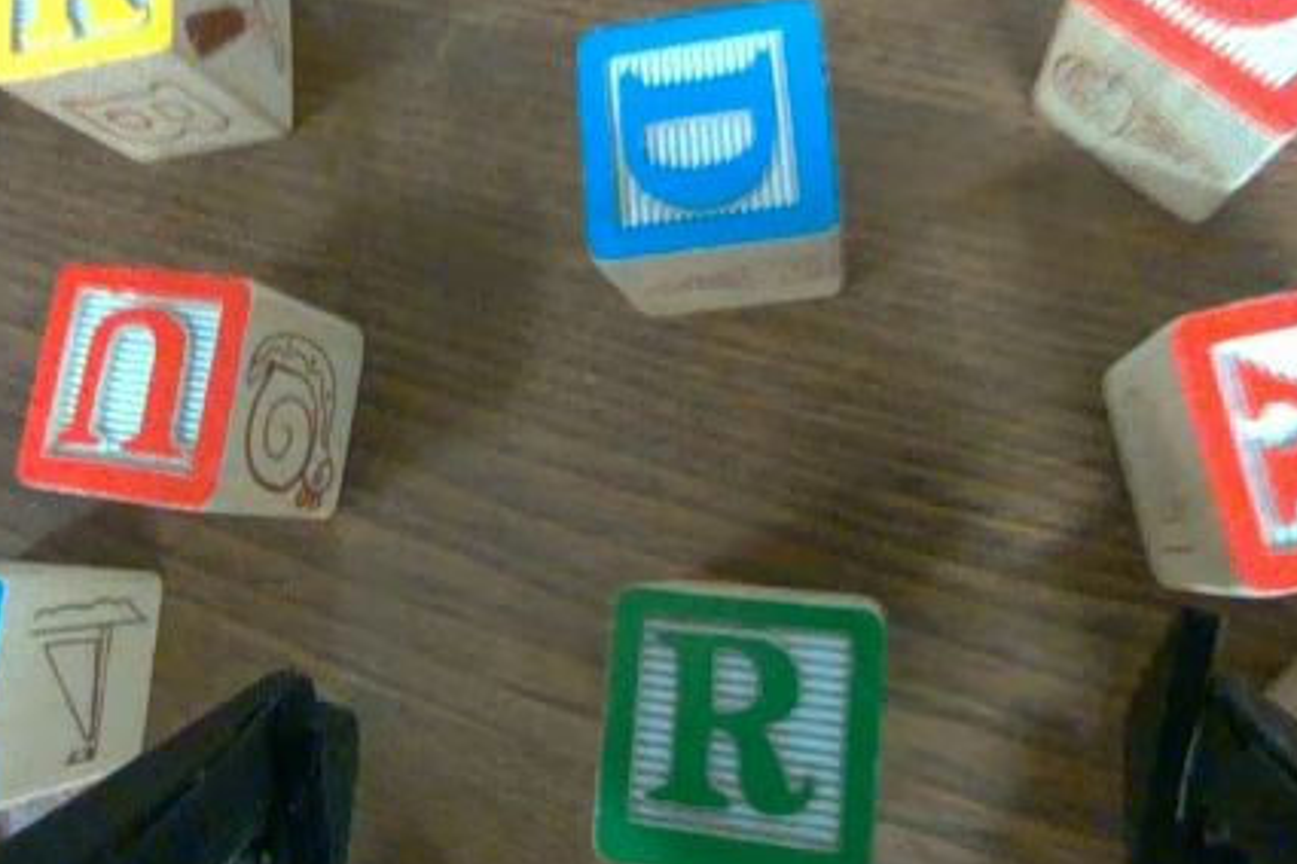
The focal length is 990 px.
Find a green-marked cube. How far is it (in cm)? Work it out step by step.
Position in the image: (743, 712)
Opposite edges: (610, 725), (877, 748)
Size in the image = √((877 − 610)² + (748 − 725)²) = 268 px
True size ≈ 2.9 cm
Depth = focal length × true size ÷ size in the image = 990 × 2.9 ÷ 268 = 10.7 cm
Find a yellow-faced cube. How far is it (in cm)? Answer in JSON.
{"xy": [138, 1], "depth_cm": 13.7}
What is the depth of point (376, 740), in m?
0.144
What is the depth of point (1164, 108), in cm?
11.9
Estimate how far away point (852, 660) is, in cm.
10.5
